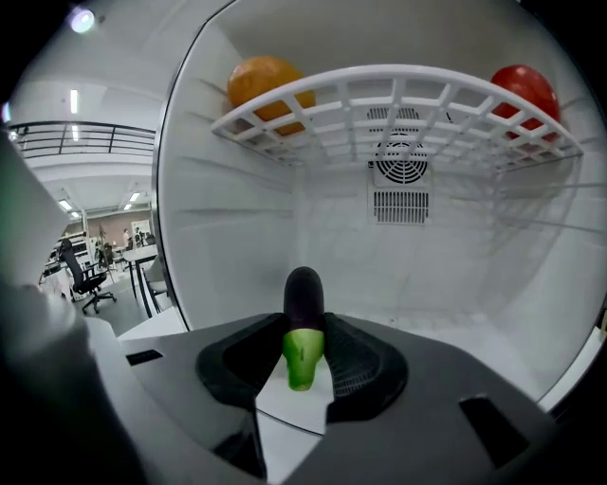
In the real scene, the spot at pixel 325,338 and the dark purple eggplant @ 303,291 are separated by 39 mm, point to point.
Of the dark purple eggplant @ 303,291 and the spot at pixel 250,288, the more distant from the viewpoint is the spot at pixel 250,288.
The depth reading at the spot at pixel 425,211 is 176 mm.
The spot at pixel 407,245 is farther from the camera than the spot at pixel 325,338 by 104 mm.
